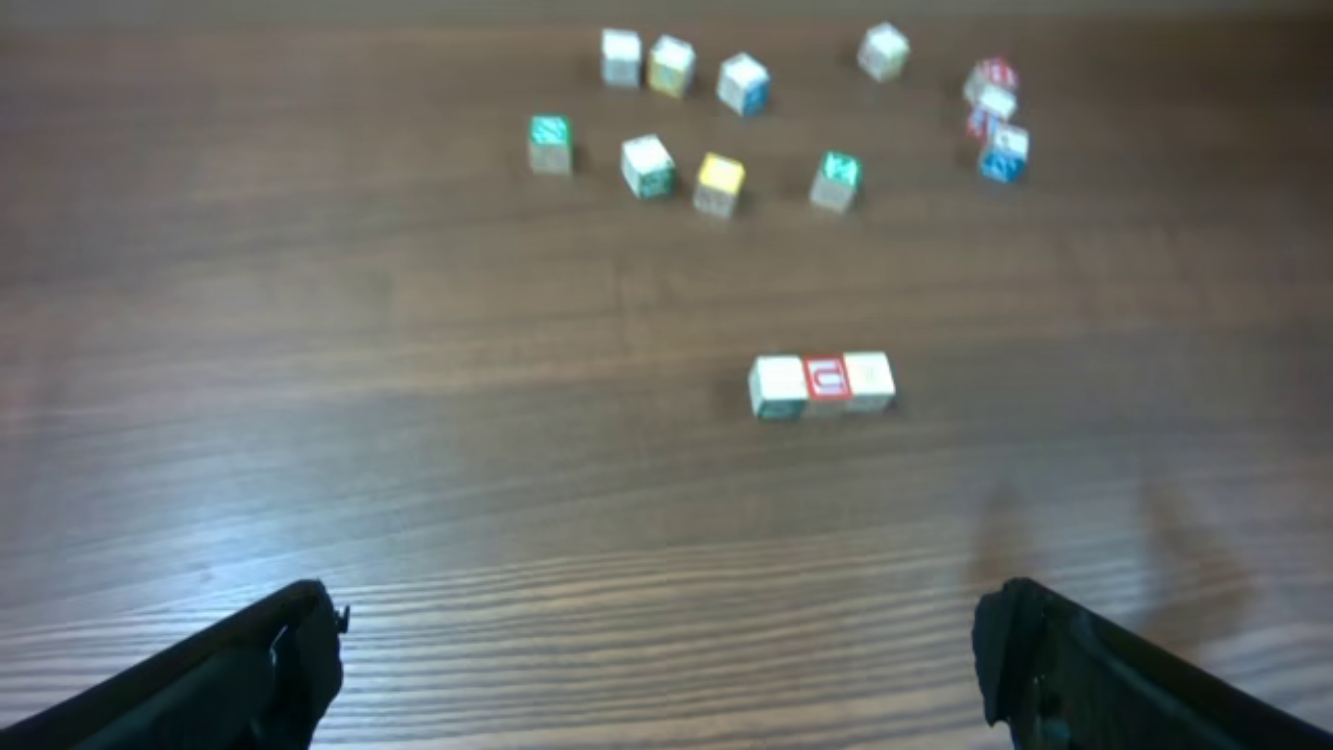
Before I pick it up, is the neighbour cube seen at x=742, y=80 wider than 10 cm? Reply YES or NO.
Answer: NO.
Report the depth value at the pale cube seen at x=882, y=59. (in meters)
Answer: About 0.629 m.
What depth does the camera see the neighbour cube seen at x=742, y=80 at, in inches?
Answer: About 22.7 in.
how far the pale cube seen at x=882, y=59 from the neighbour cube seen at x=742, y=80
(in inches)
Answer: About 6.0 in.
